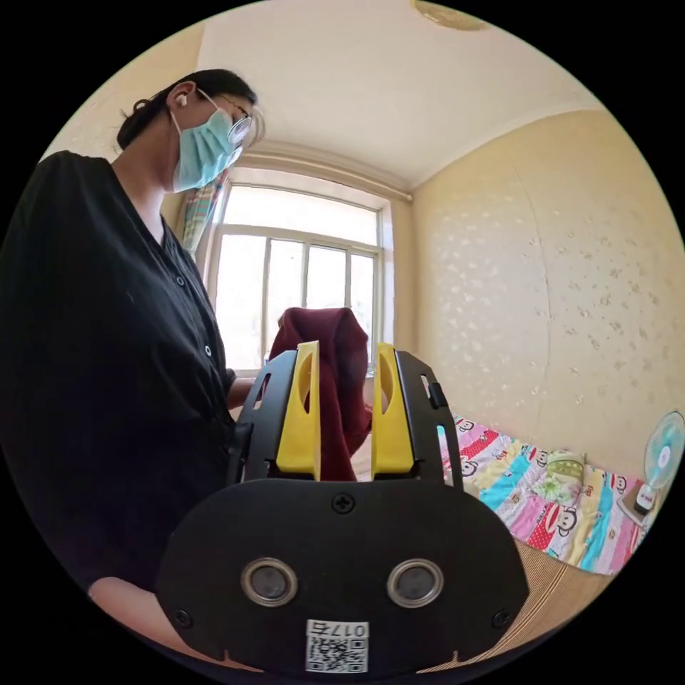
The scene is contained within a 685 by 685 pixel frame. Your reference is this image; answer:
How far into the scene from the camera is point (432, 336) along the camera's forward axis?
2091 millimetres

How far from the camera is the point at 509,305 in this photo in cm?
126.7

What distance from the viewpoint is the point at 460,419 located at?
1.65 m

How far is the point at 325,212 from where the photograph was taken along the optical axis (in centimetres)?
215.1

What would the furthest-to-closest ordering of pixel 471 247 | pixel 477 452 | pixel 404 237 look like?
pixel 404 237 > pixel 471 247 > pixel 477 452

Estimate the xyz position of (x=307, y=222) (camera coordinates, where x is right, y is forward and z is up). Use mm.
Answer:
(-370, 2081, 1480)

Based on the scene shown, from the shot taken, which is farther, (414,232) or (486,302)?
(414,232)

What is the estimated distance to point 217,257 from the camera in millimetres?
1707

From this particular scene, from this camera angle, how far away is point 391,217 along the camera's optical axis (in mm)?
2169

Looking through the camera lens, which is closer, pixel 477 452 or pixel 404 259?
pixel 477 452

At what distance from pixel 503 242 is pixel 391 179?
1.76m

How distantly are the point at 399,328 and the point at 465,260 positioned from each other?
1.04m

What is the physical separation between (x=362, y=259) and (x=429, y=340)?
1.29 metres

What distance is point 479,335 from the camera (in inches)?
61.55

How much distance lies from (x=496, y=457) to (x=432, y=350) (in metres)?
1.30

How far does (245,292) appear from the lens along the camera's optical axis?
6.153ft

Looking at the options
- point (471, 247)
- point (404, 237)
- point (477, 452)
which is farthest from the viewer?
point (404, 237)

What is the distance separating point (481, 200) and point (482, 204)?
0.05 m

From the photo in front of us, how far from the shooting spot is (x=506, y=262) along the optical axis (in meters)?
1.24

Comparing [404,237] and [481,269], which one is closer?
[481,269]

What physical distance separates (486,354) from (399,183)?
245.0 cm

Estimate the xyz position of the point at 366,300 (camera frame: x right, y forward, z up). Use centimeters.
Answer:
(33.5, 241.6, 60.0)

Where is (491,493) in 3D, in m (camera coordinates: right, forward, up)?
(0.819, 0.721, -0.777)
